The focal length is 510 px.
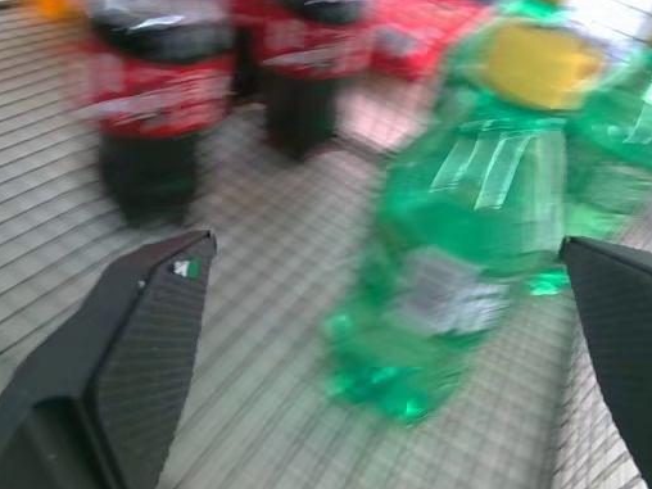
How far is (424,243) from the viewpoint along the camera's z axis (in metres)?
0.15

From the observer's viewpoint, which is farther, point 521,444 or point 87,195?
point 87,195

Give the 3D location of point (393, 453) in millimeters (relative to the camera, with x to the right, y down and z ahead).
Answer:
(29, 89, 219)

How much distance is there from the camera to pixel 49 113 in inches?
13.74

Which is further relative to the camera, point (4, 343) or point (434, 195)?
point (4, 343)

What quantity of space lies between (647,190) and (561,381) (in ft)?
0.36

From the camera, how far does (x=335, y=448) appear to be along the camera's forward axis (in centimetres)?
21.6

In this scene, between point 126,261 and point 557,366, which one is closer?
point 126,261

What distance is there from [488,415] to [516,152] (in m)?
0.15

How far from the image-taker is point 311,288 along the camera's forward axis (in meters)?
0.28

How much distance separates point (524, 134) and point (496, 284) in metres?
0.04

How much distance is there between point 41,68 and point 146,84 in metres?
0.23

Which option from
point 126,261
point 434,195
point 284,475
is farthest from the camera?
point 284,475

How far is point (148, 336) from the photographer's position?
0.235 feet

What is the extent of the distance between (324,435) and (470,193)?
131 mm

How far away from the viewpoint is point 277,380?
9.20 inches

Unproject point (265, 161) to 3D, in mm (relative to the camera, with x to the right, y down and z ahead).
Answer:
(-42, -59, 356)

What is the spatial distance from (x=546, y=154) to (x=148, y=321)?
115mm

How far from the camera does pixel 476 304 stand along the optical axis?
15.5 cm

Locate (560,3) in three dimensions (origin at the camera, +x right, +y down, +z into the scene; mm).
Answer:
(100, -103, 208)

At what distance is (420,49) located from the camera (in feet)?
1.54

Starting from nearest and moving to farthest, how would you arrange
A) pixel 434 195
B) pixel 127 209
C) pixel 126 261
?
pixel 126 261 < pixel 434 195 < pixel 127 209

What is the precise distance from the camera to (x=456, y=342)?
17.3 cm
